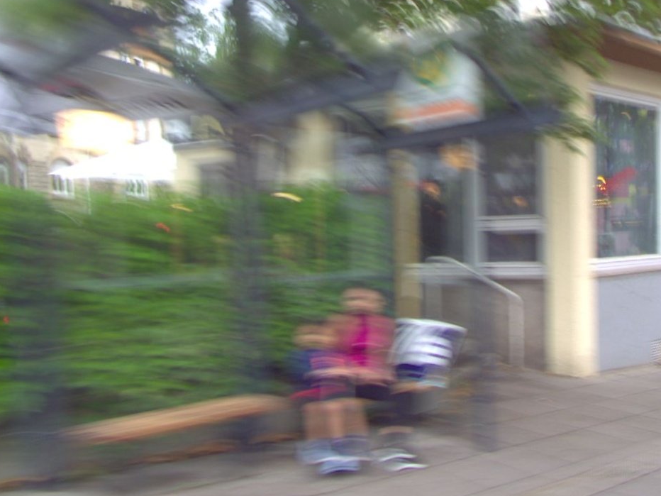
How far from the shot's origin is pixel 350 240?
5.97 meters

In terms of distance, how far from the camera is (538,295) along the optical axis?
892cm

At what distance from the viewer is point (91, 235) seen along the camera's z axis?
4.50m

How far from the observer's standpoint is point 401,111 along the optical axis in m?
6.26

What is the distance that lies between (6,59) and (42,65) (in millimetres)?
195

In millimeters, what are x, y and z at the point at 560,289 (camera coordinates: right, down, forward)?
(2828, 489, 8740)

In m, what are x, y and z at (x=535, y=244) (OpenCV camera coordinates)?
(2.72, -0.04, 9.41)

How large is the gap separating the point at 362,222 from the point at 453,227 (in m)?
4.16

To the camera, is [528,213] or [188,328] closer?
[188,328]

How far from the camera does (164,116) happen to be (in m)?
7.68

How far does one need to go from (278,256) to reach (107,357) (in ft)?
4.88

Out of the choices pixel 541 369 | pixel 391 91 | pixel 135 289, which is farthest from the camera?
pixel 541 369

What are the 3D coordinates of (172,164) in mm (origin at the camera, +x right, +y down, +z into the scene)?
(-2535, -1296, 11255)

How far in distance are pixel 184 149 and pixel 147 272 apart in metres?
6.99

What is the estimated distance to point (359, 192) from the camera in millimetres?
6736

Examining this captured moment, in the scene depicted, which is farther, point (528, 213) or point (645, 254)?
point (645, 254)

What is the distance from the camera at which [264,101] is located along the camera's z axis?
500 cm

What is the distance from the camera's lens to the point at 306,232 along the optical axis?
568cm

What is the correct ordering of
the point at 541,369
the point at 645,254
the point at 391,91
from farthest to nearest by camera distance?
the point at 645,254 → the point at 541,369 → the point at 391,91

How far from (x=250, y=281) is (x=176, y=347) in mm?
684

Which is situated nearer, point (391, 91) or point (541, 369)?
point (391, 91)

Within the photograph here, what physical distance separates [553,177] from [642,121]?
3.09 m

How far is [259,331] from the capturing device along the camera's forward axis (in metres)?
5.24
